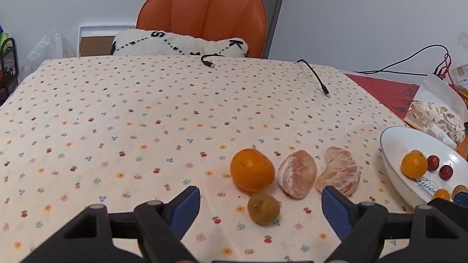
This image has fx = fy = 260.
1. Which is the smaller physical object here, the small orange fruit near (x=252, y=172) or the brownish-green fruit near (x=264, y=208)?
brownish-green fruit
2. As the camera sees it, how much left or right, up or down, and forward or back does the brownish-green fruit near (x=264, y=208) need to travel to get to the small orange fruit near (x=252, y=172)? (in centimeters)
left 1.1, then up 2.7, then forward 2.2
